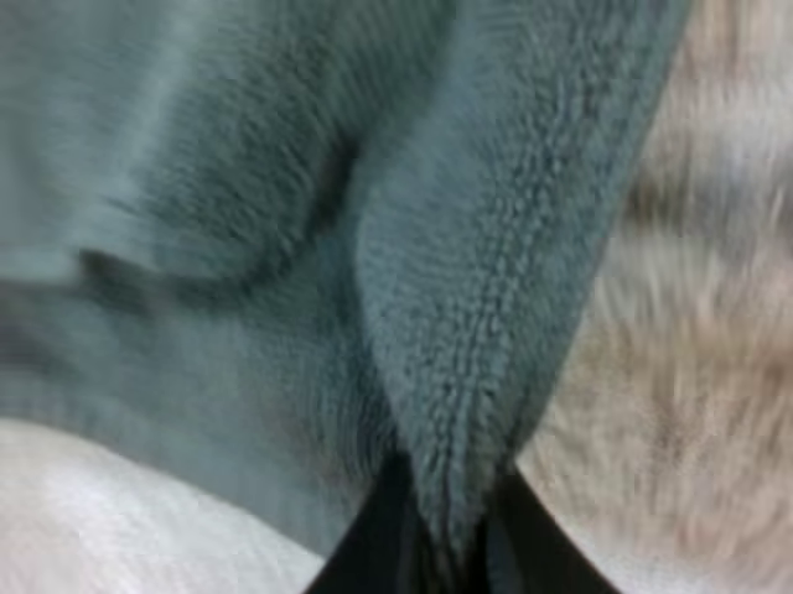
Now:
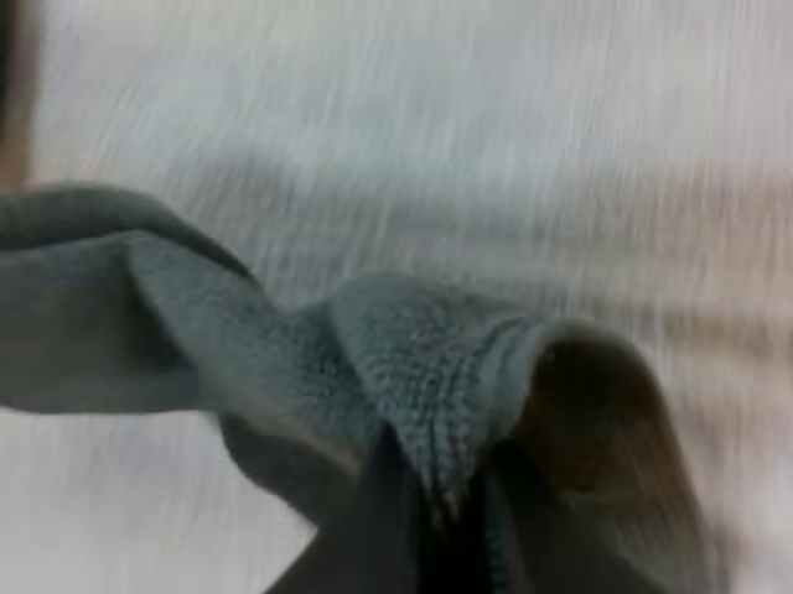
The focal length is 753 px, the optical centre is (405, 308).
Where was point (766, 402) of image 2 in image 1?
[733, 276]
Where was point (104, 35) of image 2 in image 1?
out of view
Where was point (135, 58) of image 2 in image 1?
out of view
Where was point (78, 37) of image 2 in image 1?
out of view
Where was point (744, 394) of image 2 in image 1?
[691, 265]
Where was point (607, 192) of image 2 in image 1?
out of view
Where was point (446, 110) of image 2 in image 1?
out of view
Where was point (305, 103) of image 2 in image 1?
out of view
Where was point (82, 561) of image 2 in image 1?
out of view
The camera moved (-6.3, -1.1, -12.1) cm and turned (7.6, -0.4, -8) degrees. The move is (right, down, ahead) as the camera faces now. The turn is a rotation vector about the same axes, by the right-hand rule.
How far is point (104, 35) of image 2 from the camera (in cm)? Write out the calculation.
Match in image 1: out of view, so can't triangulate
Depth ~ 37.4 cm
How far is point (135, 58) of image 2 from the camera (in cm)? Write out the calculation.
Match in image 1: out of view, so can't triangulate
Depth ~ 36.7 cm
